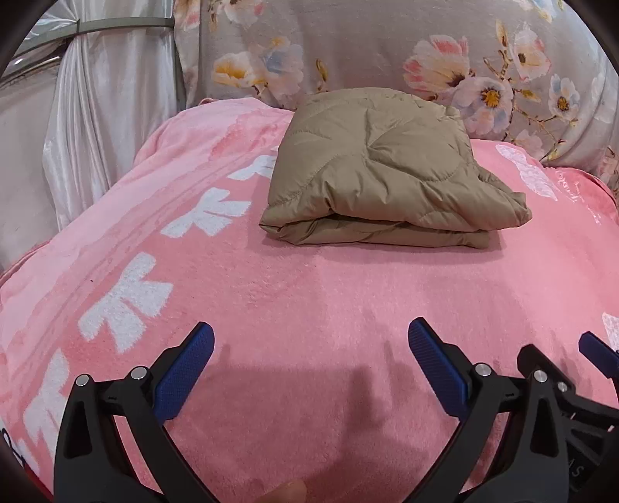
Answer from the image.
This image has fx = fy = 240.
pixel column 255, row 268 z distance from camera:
203 mm
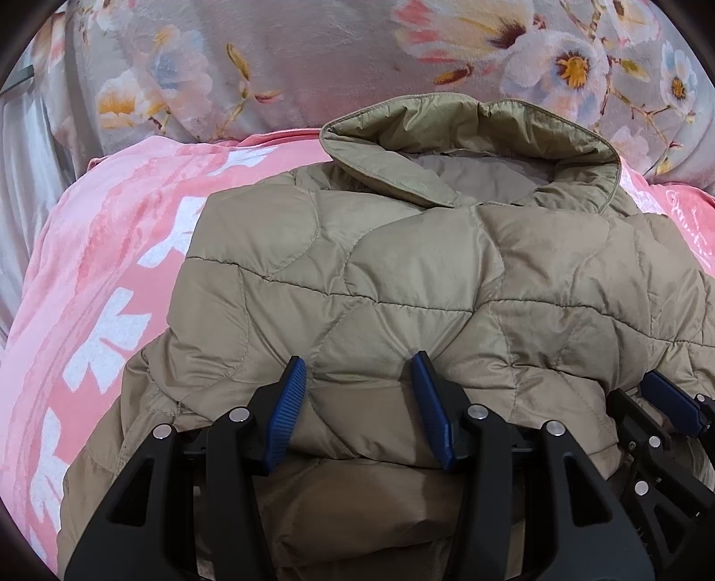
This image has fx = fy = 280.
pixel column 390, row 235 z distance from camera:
148 mm
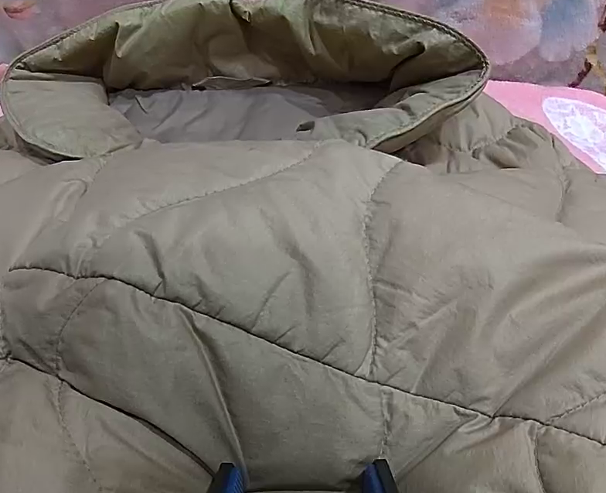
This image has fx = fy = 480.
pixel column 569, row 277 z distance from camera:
122 mm
